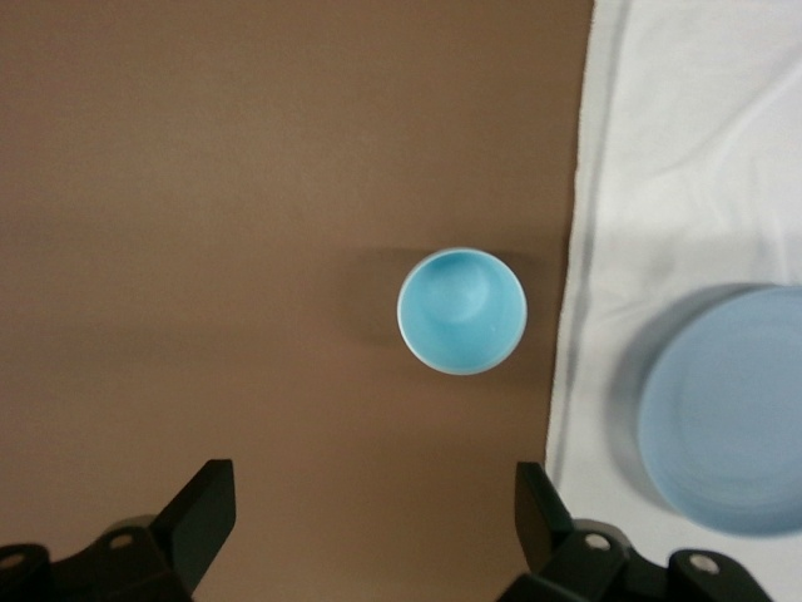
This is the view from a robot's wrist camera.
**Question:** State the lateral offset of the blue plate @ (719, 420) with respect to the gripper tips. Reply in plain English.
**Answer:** About 25.4 centimetres to the right, I think.

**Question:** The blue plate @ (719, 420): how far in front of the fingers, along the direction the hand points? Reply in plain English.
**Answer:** About 20.6 centimetres.

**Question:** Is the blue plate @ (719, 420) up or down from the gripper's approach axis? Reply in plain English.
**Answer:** You'd move down.

